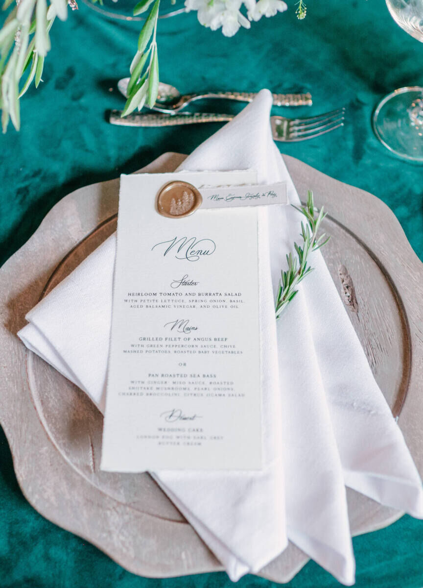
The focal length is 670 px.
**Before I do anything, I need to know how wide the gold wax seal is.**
3.1 centimeters

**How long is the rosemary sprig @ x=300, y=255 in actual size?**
8.7 centimeters

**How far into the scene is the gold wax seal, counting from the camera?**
46.0 centimeters

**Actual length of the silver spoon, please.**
15.6 centimeters

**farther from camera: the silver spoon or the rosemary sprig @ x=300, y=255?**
the silver spoon

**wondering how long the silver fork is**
18.6 centimeters

